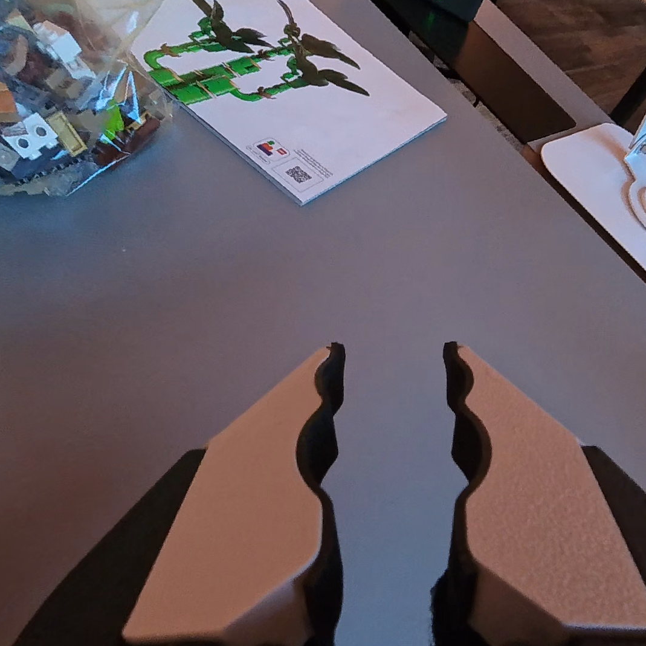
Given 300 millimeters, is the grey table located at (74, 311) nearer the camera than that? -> Yes.
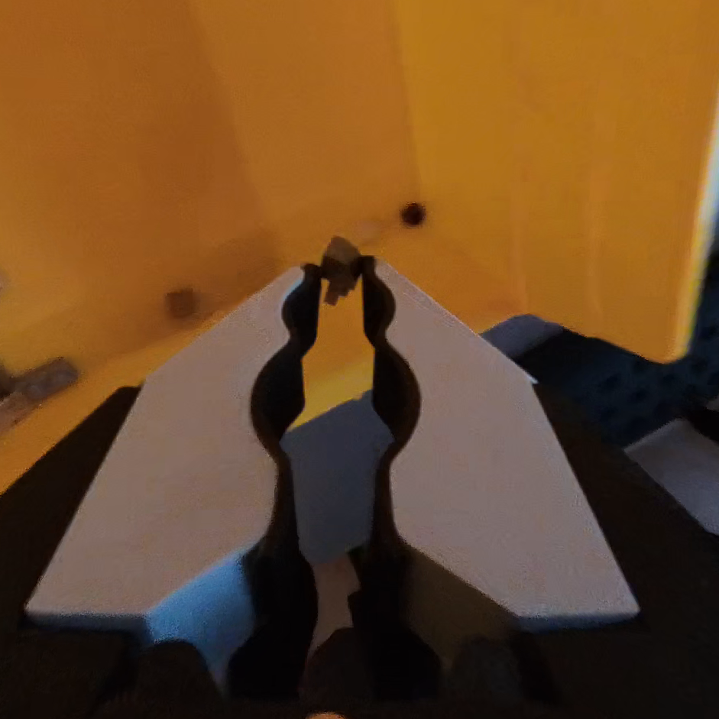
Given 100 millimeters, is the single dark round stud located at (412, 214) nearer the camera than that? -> No.
